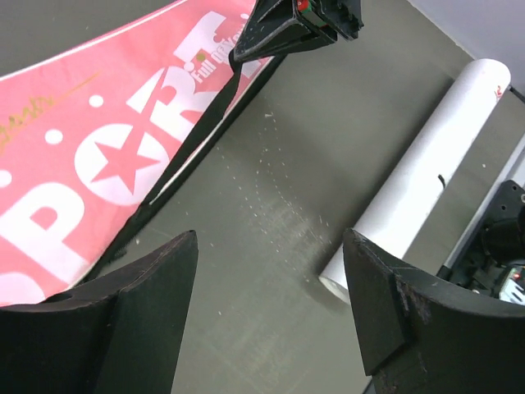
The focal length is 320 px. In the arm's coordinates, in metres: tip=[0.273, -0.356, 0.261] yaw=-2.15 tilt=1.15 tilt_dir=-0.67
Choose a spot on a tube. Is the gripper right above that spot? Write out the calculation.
Tube: pixel (426, 172)
Spot straight below the gripper: (233, 267)
Gap right in the image ≈ 0.227 m
Gap up in the image ≈ 0.110 m
Image right, in the arm's axes = (cos(yaw), sin(yaw)) = (cos(-2.15), sin(-2.15)) = (-0.547, -0.837)
Image up, in the arm's axes = (-sin(yaw), cos(yaw)) = (0.837, -0.547)
Move = gap right × image right + gap up × image up = 0.227 × (-0.547, -0.837) + 0.110 × (0.837, -0.547) = (-0.032, -0.250) m
Goal = tip + move = (0.273, -0.356) + (-0.032, -0.250) = (0.241, -0.606) m
Distance to move = √((-0.032)² + (-0.250)²) = 0.252 m
Lined up (within 0.02 m)? 0.252 ≥ 0.02, so no
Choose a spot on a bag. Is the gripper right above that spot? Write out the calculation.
Bag: pixel (99, 139)
Spot straight below the gripper: (233, 267)
Gap right in the image ≈ -0.159 m
Gap up in the image ≈ 0.140 m
Image right, in the arm's axes = (cos(yaw), sin(yaw)) = (cos(-2.15), sin(-2.15)) = (-0.547, -0.837)
Image up, in the arm's axes = (-sin(yaw), cos(yaw)) = (0.837, -0.547)
Move = gap right × image right + gap up × image up = -0.159 × (-0.547, -0.837) + 0.140 × (0.837, -0.547) = (0.204, 0.057) m
Goal = tip + move = (0.273, -0.356) + (0.204, 0.057) = (0.477, -0.299) m
Distance to move = √(0.204² + 0.057²) = 0.212 m
Lined up (within 0.02 m)? 0.212 ≥ 0.02, so no
